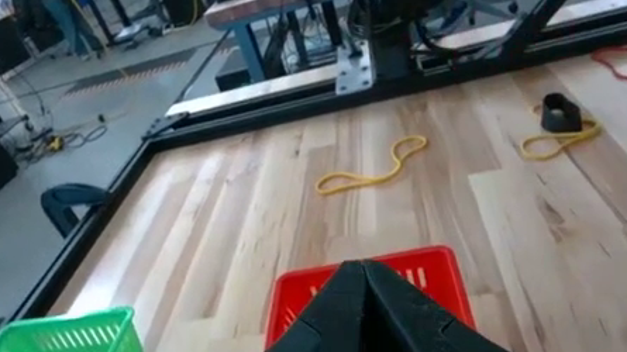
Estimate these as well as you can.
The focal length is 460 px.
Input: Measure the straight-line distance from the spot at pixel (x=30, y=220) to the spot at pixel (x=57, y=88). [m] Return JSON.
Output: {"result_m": 2.90}
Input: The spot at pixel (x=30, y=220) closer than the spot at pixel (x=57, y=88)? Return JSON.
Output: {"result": true}
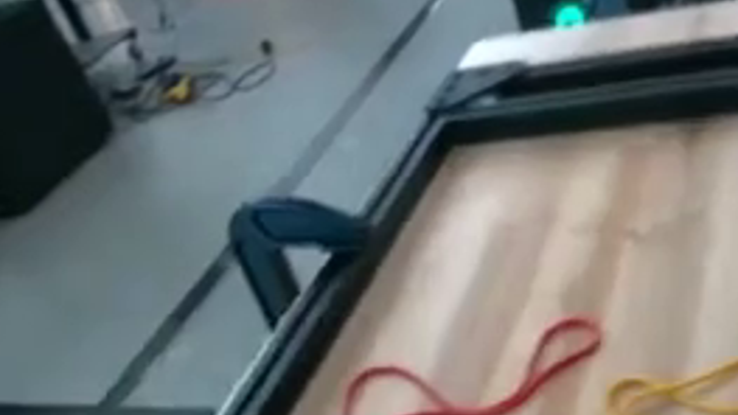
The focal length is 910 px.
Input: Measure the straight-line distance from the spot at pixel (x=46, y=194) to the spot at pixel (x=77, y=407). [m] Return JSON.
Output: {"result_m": 1.48}
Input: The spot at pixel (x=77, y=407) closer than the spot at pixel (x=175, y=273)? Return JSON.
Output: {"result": true}
